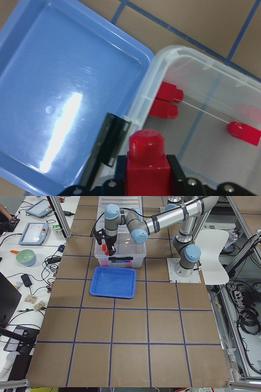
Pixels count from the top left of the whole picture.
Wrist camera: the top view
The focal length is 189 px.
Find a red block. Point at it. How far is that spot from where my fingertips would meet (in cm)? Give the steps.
Where the fingertips would meet: pixel (146, 166), depth ≈ 16.0 cm
Red block: pixel (146, 161), depth ≈ 13.9 cm
Forward = object depth - fingertip depth = 13.9 - 16.0 = -2.1 cm
Right of the fingertips ≈ -0.1 cm
Down from the fingertips ≈ -1.1 cm
Total distance = √(forward² + right² + down²) = √((-2.1)² + (-0.1)² + (-1.1)²) = 2.4 cm
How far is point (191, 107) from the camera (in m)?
0.381
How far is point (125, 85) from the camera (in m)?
0.372
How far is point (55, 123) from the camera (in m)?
0.364
